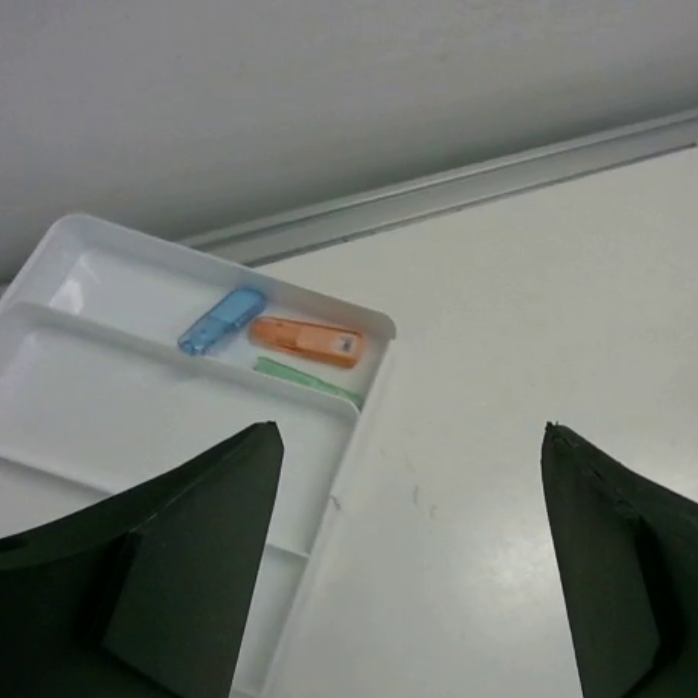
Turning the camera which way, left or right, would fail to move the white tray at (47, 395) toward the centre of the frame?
right

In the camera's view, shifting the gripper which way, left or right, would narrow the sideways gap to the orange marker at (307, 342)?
left

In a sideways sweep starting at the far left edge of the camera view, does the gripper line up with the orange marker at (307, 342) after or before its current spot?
before

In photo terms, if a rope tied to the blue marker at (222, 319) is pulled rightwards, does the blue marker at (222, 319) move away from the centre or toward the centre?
toward the centre

